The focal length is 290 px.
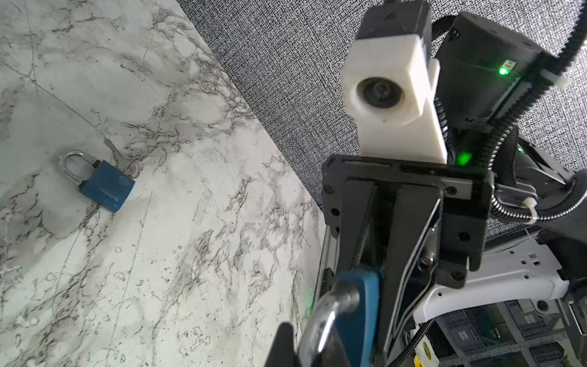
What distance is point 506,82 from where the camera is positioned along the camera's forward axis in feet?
0.608

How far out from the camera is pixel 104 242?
0.887ft

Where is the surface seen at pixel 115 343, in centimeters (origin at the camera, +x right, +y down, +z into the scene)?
(-14.2, 12.0, 24.6)

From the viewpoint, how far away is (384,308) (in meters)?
0.129

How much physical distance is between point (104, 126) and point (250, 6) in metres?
0.407

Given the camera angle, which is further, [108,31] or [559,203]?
[108,31]

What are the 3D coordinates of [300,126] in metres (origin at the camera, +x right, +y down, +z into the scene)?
(0.019, -0.124, 0.681)

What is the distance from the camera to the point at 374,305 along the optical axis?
126mm

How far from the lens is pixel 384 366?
0.410 ft

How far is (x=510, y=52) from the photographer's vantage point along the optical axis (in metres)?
0.174

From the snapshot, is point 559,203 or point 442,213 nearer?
point 442,213

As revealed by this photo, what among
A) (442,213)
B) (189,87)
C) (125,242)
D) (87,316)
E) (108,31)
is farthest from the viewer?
(189,87)

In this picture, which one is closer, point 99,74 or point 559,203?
point 559,203

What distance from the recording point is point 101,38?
365 millimetres

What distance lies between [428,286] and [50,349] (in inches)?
10.03

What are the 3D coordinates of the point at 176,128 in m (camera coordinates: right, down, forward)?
(-0.158, -0.071, 0.406)

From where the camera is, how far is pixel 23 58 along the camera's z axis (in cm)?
27.9

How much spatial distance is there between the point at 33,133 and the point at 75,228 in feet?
0.279

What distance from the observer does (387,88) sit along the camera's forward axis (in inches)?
5.01

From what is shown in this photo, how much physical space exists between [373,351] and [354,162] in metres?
0.100

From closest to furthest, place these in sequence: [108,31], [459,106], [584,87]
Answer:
[459,106], [108,31], [584,87]

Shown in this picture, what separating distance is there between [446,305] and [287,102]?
0.473 metres
